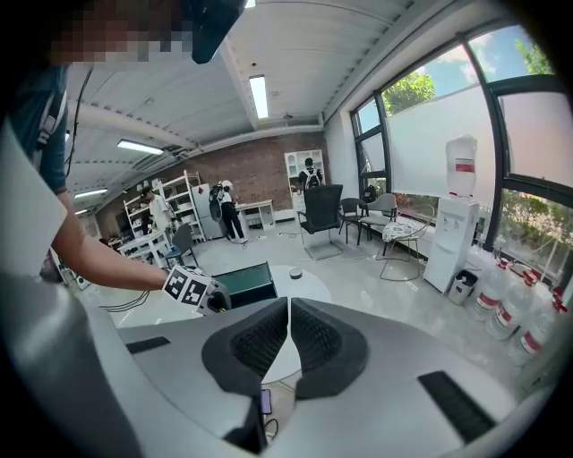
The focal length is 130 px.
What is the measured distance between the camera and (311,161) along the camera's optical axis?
3.202 meters

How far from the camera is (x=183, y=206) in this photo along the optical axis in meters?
3.643

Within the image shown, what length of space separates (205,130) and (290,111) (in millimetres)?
2549

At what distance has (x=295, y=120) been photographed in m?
3.731

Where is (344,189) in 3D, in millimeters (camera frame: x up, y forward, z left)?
(1255, 3792, -1727)

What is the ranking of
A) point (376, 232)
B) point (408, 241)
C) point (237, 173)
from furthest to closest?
1. point (237, 173)
2. point (376, 232)
3. point (408, 241)

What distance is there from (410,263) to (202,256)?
13.655ft

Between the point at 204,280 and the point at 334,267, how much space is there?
6.024 ft

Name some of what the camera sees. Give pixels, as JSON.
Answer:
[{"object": "windows", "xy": [439, 135]}]

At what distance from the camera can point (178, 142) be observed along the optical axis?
290.8 cm

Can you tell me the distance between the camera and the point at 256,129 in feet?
11.620

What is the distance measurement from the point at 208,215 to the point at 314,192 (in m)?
3.554

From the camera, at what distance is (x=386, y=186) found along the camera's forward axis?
2.348m

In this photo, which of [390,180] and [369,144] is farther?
[369,144]

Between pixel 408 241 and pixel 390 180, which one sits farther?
pixel 390 180

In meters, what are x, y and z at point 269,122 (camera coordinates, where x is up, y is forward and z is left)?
(3.483, 3.608, 0.575)

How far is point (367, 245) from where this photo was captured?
223.1 cm

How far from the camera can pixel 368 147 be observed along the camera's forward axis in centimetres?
269.7
